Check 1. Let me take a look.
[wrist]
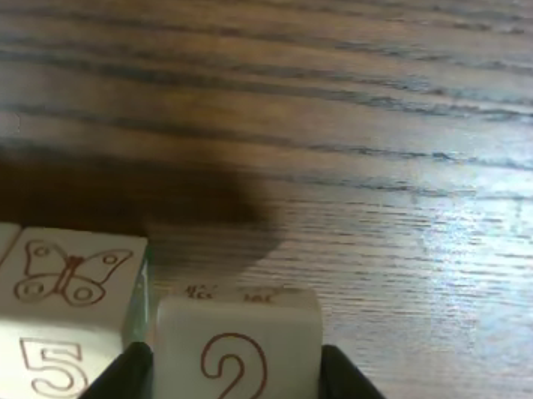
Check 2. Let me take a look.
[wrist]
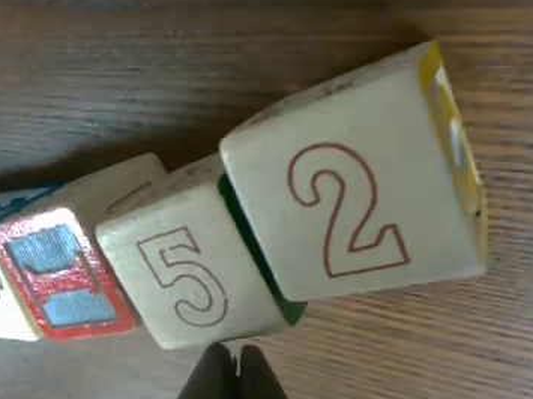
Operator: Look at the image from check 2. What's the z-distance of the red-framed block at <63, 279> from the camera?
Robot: about 4.2 inches
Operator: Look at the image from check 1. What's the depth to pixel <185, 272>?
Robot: about 5.0 inches
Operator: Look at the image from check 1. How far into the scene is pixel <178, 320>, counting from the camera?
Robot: about 3.3 inches
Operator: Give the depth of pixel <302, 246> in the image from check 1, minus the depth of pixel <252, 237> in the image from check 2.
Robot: 1.5 inches
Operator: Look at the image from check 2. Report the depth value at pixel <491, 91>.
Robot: about 3.4 inches
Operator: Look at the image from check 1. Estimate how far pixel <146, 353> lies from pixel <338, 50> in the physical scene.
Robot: about 2.7 inches
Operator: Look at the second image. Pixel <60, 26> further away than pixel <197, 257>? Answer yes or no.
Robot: yes
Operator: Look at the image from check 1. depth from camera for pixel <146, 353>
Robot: about 3.5 inches
